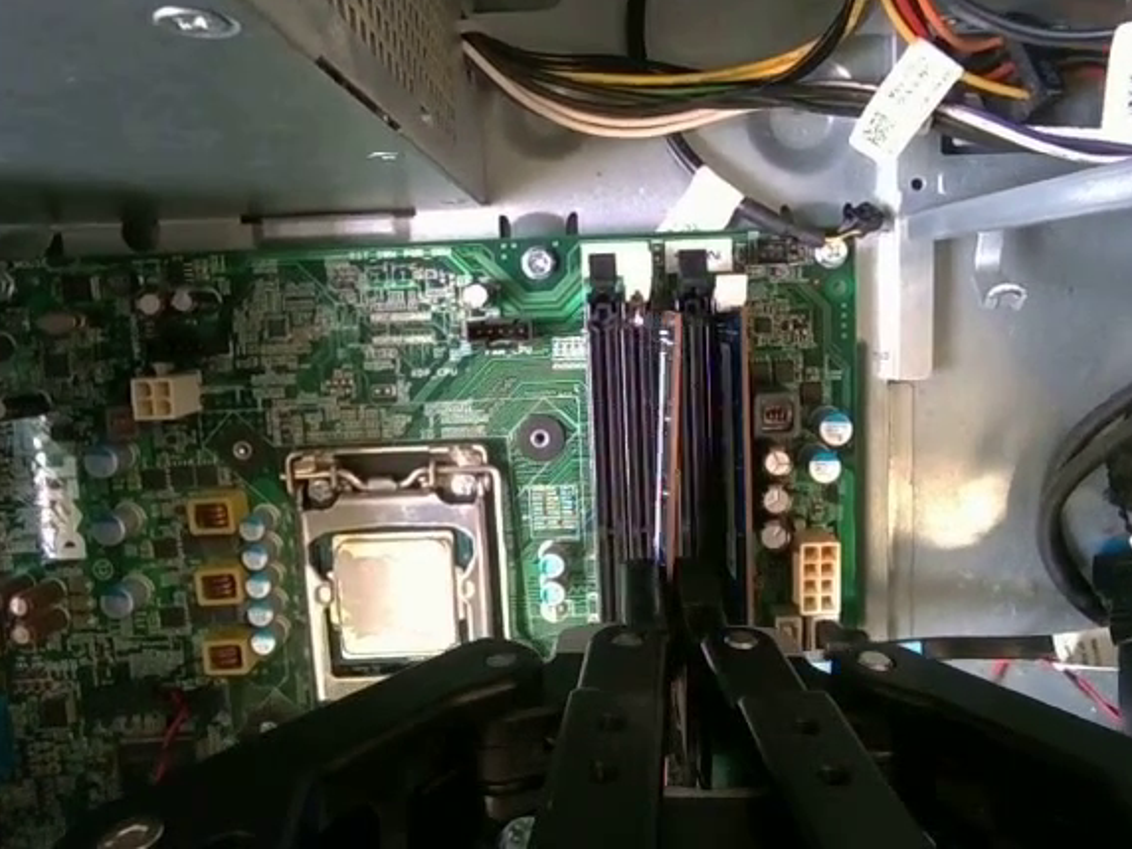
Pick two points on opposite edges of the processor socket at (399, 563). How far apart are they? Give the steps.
Actual size ≈ 5.1 cm
Edges: (305, 577), (505, 549)
Apparent size = √((505 − 305)² + (577 − 549)²) = 202 px
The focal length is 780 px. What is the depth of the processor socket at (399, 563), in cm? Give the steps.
Depth = focal length × actual size / apparent size = 780 × 5.1 / 202 = 19.7 cm
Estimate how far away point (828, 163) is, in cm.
20.2
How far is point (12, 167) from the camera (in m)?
0.120
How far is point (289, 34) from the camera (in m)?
0.068
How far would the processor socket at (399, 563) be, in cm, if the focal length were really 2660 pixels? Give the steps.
Depth = focal length × actual size / apparent size = 2660 × 5.1 / 202 = 67.2 cm
